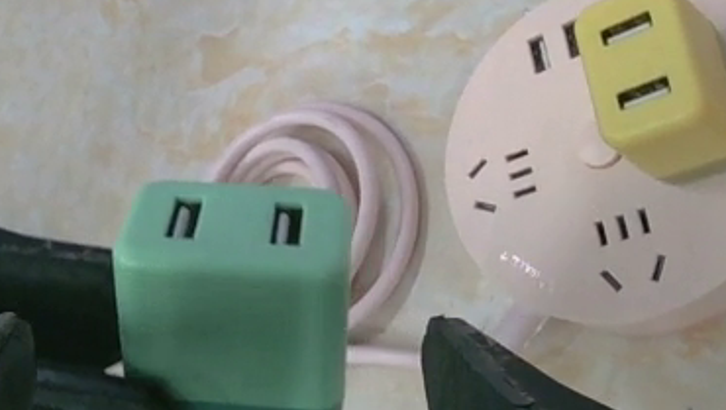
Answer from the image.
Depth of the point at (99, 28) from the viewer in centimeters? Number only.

49.7

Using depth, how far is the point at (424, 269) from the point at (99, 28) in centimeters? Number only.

28.1

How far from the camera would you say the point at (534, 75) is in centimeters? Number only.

28.3

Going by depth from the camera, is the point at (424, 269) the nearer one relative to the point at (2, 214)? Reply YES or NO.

YES

